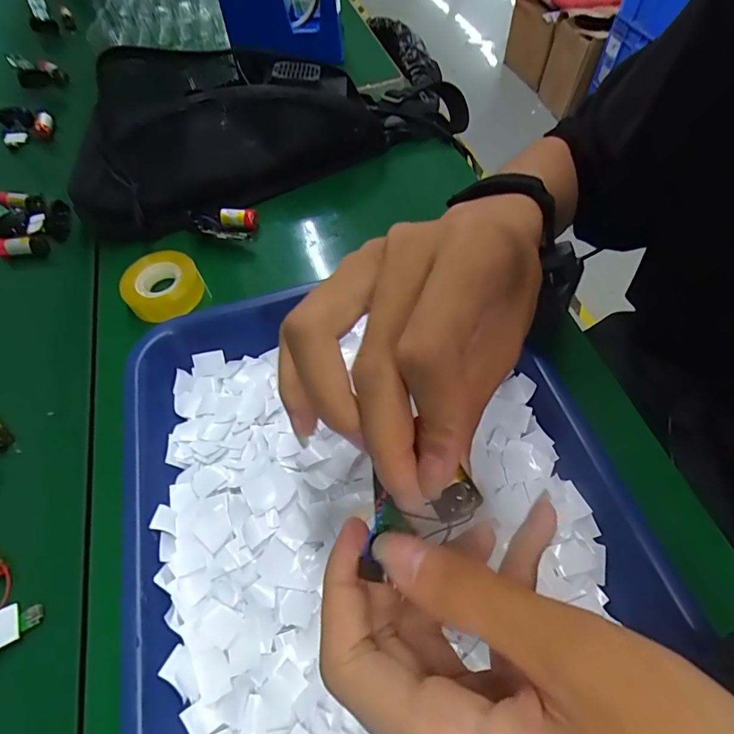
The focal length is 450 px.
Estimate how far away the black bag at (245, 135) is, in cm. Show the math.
Endpoints: (86, 130), (464, 130)
Physical size ≈ 35.3 cm
Size in pixels = 464 - 86 = 378 px
Depth = focal length × physical size / size in pixels = 450 × 35.3 / 378 = 42.0 cm
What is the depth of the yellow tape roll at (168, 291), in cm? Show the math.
Endpoints: (125, 303), (197, 267)
Physical size ≈ 6.3 cm
Size in pixels = √((197 - 125)² + (303 - 267)²) = 80 px
Depth = focal length × physical size / size in pixels = 450 × 6.3 / 80 = 35.4 cm
